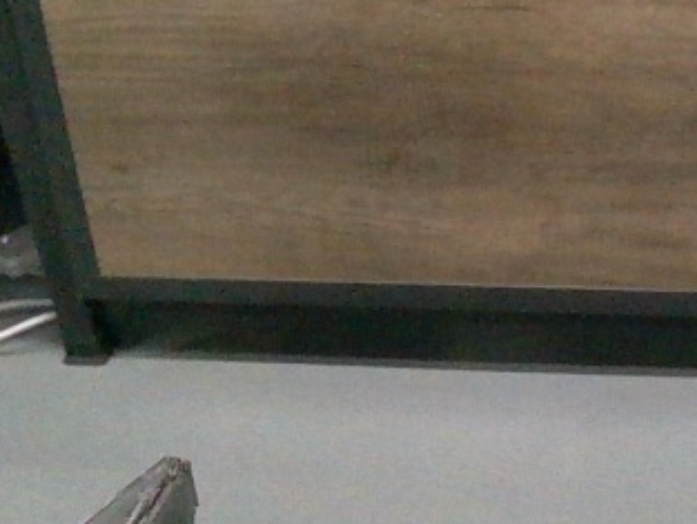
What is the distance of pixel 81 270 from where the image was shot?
99.9 cm

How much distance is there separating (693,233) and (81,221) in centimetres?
62.4

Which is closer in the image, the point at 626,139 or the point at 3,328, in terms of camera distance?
the point at 626,139

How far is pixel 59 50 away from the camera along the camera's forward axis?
2.860ft

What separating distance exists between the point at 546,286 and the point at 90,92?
48.2cm

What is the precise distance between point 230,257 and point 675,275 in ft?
1.50

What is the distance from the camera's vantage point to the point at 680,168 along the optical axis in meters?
0.81

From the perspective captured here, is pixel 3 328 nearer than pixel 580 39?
No

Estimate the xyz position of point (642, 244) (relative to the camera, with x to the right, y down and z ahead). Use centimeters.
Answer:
(29.1, -1.8, 85.1)

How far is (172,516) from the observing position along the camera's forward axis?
0.10 metres

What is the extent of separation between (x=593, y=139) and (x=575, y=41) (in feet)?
0.31

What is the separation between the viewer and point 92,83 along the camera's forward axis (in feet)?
2.89

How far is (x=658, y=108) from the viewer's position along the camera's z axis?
0.78 metres

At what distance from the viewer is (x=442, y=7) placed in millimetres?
779

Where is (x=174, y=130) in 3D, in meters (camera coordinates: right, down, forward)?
(-0.163, -0.126, 0.890)

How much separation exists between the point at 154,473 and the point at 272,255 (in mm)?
845

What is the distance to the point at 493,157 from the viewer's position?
83.7 cm

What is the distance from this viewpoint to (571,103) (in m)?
0.80

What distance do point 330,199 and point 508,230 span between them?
17.9 cm

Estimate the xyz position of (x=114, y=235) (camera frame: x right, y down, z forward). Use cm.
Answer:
(-23.9, -2.7, 96.7)
